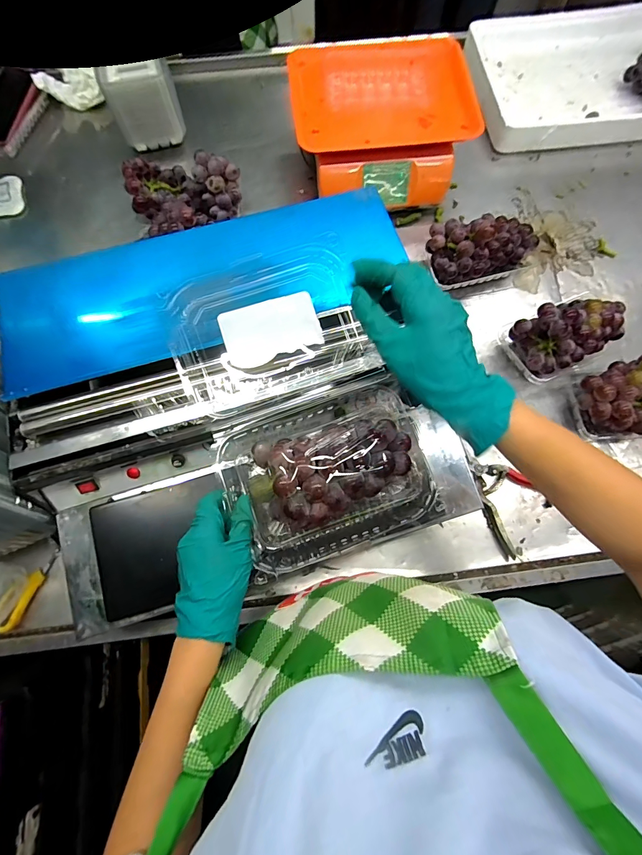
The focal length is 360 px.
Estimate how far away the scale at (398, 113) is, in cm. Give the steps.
Opposite edges: (293, 123), (485, 123)
Actual size ≈ 34.2 cm
Size in the image = 485 − 293 = 192 px
Depth = focal length × actual size ÷ size in the image = 360 × 34.2 ÷ 192 = 64.1 cm
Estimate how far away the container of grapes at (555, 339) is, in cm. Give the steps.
Opposite edges: (517, 369), (621, 301)
Actual size ≈ 19.2 cm
Size in the image = √((621 − 517)² + (369 − 301)²) = 124 px
Depth = focal length × actual size ÷ size in the image = 360 × 19.2 ÷ 124 = 55.7 cm
